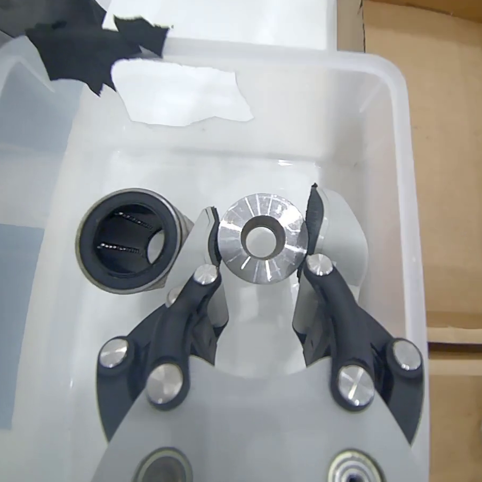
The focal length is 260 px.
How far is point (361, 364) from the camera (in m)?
0.062
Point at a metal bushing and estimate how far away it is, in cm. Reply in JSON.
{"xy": [132, 235], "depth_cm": 16.0}
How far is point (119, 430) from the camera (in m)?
0.049
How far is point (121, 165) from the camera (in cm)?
20.2
